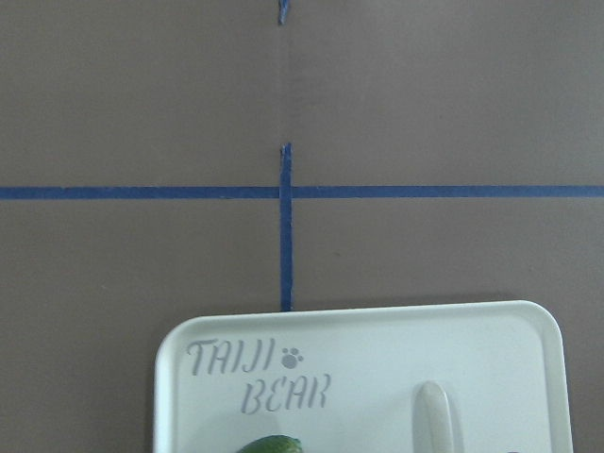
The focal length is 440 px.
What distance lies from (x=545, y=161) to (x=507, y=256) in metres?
0.092

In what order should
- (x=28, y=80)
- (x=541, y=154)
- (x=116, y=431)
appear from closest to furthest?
(x=116, y=431), (x=28, y=80), (x=541, y=154)

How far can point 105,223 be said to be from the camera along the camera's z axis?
1.073 ft

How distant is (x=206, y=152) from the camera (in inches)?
13.54

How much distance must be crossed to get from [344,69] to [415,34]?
2.89 inches

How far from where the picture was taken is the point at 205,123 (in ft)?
1.139

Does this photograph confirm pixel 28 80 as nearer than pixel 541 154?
Yes

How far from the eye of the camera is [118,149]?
33.6 cm

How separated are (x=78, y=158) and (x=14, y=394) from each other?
0.174 metres

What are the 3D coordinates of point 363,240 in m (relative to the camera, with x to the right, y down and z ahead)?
(0.049, 0.009, 0.350)

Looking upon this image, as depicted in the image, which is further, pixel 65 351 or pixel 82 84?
pixel 82 84

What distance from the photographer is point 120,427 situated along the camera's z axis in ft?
1.012

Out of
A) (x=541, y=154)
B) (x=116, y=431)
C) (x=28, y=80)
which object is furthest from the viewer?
(x=541, y=154)

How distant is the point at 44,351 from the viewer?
0.310 metres

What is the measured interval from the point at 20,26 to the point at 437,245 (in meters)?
0.372

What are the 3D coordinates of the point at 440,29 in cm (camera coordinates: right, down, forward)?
(12.1, -17.5, 38.6)

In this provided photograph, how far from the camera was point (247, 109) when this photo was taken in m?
0.353

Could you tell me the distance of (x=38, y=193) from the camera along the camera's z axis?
324 millimetres

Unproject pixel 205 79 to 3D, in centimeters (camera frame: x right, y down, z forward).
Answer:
(-7.8, -12.0, 35.2)

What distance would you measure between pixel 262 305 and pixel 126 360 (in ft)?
0.342

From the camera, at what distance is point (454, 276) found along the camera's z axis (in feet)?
1.165

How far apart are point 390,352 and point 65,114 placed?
30.8 centimetres
